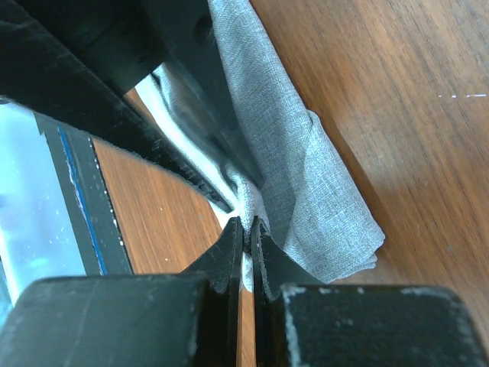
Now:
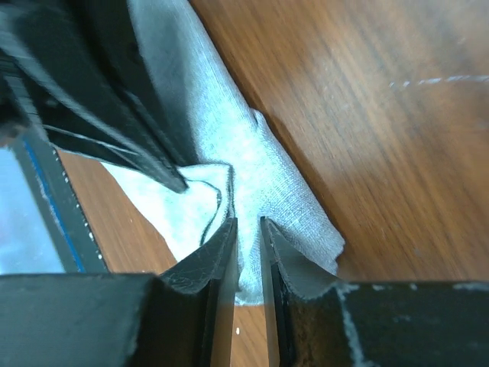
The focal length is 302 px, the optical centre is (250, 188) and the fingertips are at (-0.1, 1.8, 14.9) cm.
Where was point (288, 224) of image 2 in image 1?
[334, 215]
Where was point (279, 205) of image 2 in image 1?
[326, 196]
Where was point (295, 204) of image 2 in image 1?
[341, 197]
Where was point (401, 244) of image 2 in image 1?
[435, 240]
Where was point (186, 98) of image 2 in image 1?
[241, 94]
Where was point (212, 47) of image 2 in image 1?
[273, 50]
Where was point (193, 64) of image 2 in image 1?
[255, 64]
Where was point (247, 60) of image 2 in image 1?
[302, 65]
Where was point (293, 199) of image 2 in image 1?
[340, 193]
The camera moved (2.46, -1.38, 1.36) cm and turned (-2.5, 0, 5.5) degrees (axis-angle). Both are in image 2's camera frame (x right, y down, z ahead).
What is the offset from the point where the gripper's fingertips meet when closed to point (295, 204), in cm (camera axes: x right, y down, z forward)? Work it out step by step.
In image 1: (341, 197)
Lens distortion: small
Without the rotation = (341, 197) rotated by (2.5, 0, -5.5) degrees = (341, 175)
Parallax in x = 341 - 295 = 46 px
Pixels from centre = 341 - 250 = 91 px
Depth = (focal length · move right - pixels from centre · move ahead) / parallax = (302 · 2.46 - 91 · 1.36) / 46 = (742.92 - 123.76) / 46 = 619.16 / 46 = 13.5 cm
Right of the camera = (x - centre x) · depth / focal length = (295 - 250) · 13.5 / 302 = 2.0 cm
Down from the camera = (y - centre y) · depth / focal length = (204 - 188) · 13.5 / 302 = 0.7 cm
Offset = (right, down, depth) - fingertips = (2.0, 0.7, 13.5) - (-0.1, 1.8, 14.9) = (2.1, -1.1, -1.4) cm
Would closing now pinch that exact spot? maybe
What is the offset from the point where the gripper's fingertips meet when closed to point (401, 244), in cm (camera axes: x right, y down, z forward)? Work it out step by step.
In image 1: (435, 240)
Lens distortion: small
Without the rotation = (435, 240) rotated by (2.5, 0, -5.5) degrees = (438, 209)
Parallax in x = 438 - 401 = 37 px
Pixels from centre = 438 - 250 = 188 px
Depth = (focal length · move right - pixels from centre · move ahead) / parallax = (302 · 2.46 - 188 · 1.36) / 37 = (742.92 - 255.68) / 37 = 487.24 / 37 = 13.2 cm
Right of the camera = (x - centre x) · depth / focal length = (401 - 250) · 13.2 / 302 = 6.6 cm
Down from the camera = (y - centre y) · depth / focal length = (244 - 188) · 13.2 / 302 = 2.4 cm
Offset = (right, down, depth) - fingertips = (6.6, 2.4, 13.2) - (-0.1, 1.8, 14.9) = (6.7, 0.6, -1.7) cm
Would closing now pinch that exact spot? no
